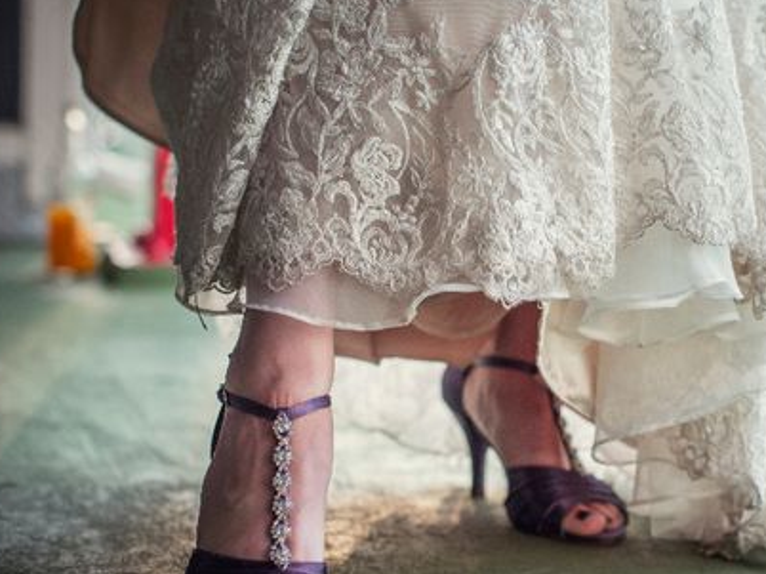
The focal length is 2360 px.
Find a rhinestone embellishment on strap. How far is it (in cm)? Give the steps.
Position in the image: (281, 492)
Edge pixels: (279, 567), (282, 410)
Apparent span = √((282 − 279)² + (567 − 410)²) = 157 px
Real span ≈ 9.8 cm
Depth = focal length × real span / apparent span = 2360 × 9.8 / 157 = 147.3 cm
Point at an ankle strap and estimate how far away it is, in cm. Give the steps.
Position in the image: (269, 409)
Edge pixels: (218, 399), (330, 405)
Apparent span = √((330 − 218)² + (405 − 399)²) = 112 px
Real span ≈ 7.2 cm
Depth = focal length × real span / apparent span = 2360 × 7.2 / 112 = 151.7 cm
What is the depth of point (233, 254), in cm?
145.6
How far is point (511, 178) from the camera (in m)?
1.437
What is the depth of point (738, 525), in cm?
169.0
